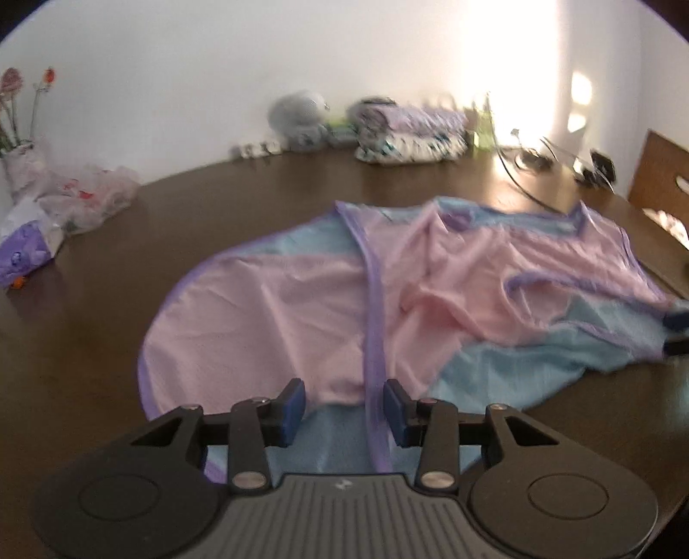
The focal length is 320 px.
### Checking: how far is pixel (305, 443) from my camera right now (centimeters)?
It's 15.0cm away.

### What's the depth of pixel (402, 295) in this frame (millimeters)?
224mm, roughly.

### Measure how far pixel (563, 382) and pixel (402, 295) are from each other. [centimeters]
The distance is about 12.6cm.

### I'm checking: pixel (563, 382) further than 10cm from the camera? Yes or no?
Yes.

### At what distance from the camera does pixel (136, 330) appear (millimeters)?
It's about 225mm away.

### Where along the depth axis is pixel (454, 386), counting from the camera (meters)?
The camera is 0.164m from pixel (454, 386).

